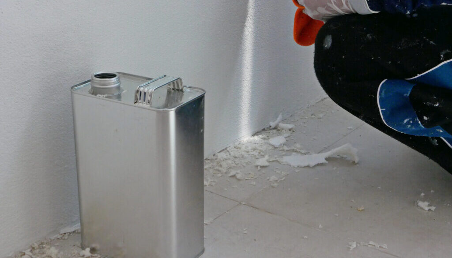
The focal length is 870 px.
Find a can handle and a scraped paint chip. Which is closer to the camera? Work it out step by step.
Can handle: pixel (155, 85), depth ≈ 149.2 cm
Scraped paint chip: pixel (320, 157), depth ≈ 196.0 cm
Compare the depths: 149.2 < 196.0
Closer: can handle
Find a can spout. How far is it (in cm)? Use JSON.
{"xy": [105, 84], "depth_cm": 151.3}
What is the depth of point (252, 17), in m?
1.98
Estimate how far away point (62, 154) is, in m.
1.62
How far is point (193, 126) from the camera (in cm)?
151.8
